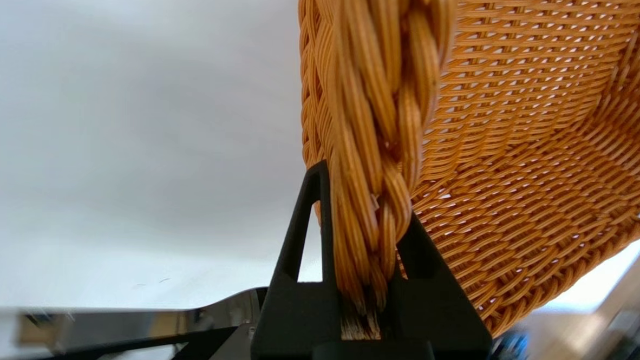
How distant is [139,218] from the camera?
0.22 metres

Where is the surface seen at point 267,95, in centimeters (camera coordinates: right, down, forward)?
(-3.3, -5.3, 21.9)

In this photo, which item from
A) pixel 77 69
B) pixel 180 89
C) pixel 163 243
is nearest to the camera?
pixel 77 69

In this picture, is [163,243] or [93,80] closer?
[93,80]

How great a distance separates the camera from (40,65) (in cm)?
16.6

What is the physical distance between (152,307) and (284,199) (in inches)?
4.77

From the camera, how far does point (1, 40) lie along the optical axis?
157 mm

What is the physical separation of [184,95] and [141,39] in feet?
0.11

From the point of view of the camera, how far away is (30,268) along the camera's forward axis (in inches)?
7.89

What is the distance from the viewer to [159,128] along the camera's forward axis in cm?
20.0

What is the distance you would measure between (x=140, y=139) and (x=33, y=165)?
52 mm

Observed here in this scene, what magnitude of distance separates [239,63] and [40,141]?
0.362 ft

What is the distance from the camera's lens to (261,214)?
10.02 inches

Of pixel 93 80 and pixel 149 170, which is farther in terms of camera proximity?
pixel 149 170

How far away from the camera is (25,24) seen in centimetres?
15.8

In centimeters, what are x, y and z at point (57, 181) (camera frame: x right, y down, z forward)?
(-14.2, 0.1, 18.9)

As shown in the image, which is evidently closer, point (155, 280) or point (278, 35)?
point (278, 35)

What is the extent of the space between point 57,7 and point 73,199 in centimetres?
9.8

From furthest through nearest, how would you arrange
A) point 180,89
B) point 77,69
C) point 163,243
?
point 163,243 → point 180,89 → point 77,69

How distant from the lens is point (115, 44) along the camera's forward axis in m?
0.17

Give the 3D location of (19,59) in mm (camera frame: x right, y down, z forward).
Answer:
(-138, -55, 162)

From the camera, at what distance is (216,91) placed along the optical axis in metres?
0.20

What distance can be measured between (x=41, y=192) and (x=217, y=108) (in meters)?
0.10
